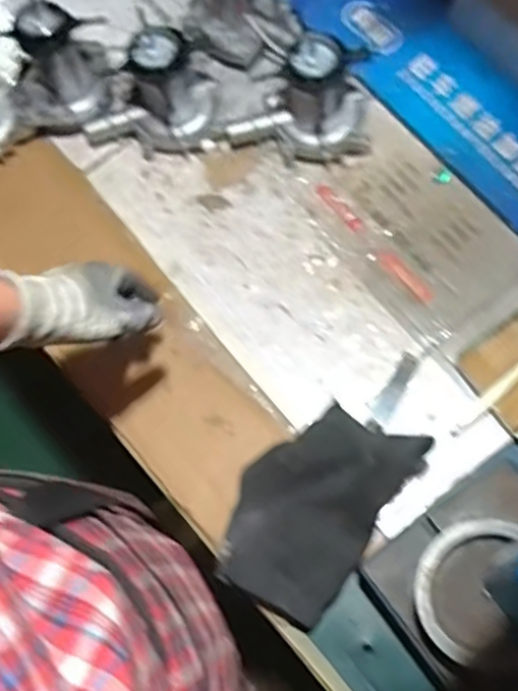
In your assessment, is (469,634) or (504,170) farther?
(504,170)

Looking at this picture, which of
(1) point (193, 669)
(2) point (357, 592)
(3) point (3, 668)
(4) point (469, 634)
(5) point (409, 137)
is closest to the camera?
(3) point (3, 668)

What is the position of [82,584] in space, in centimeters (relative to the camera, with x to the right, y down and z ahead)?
(-7.0, 9.6, 26.5)

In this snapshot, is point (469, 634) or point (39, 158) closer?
point (469, 634)

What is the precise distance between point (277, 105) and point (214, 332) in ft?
0.89

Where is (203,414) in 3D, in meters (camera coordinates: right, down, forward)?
(-0.058, 0.075, 0.713)

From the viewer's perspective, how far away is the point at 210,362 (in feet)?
2.41

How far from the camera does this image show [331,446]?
621 millimetres

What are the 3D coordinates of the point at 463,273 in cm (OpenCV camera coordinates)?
(22.3, -7.6, 73.4)

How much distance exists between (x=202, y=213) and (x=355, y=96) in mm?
214

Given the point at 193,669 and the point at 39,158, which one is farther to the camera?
the point at 39,158

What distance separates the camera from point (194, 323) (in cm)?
74.8

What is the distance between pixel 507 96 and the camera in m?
0.79

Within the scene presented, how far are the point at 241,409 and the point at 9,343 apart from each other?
0.888ft

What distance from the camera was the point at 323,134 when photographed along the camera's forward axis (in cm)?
78.4

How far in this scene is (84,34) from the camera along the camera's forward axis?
849 millimetres

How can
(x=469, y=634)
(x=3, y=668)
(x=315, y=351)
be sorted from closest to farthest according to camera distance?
(x=3, y=668) → (x=469, y=634) → (x=315, y=351)

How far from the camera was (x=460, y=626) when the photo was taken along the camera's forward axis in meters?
0.57

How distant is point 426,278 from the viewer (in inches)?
28.95

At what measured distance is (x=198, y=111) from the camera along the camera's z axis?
0.82 metres

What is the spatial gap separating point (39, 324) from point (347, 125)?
0.44 m

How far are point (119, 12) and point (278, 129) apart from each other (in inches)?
11.03

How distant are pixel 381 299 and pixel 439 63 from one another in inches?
11.92
